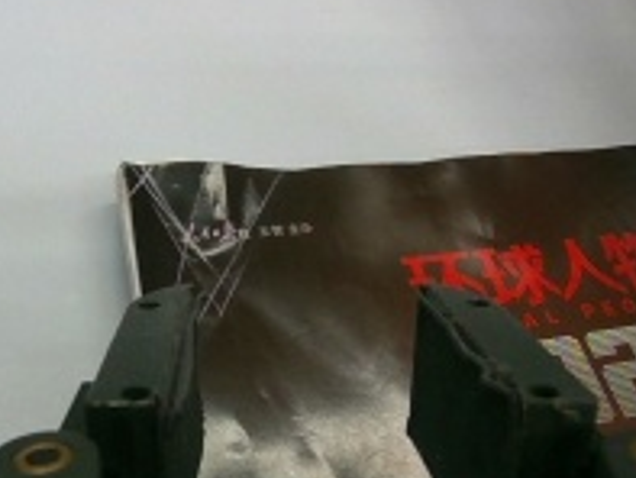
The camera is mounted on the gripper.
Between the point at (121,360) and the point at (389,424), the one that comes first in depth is the point at (121,360).
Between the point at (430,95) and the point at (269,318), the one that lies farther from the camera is the point at (430,95).
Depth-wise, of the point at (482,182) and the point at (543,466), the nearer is the point at (543,466).
